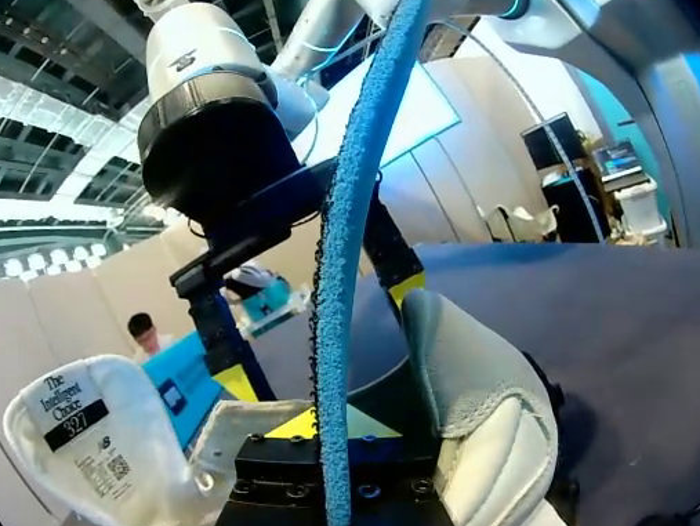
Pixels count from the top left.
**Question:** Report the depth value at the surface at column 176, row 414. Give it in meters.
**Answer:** 0.358

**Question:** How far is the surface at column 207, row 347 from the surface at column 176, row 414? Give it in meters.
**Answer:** 0.349

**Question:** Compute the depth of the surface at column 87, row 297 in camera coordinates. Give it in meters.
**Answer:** 1.623

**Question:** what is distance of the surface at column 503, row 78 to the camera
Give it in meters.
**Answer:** 2.071

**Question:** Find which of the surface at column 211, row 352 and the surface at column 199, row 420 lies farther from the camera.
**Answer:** surface at column 199, row 420

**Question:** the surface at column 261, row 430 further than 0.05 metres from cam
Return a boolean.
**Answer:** True

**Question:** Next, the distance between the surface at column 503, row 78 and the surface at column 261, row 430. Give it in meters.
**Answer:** 3.085

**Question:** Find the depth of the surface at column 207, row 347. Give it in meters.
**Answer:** 0.143

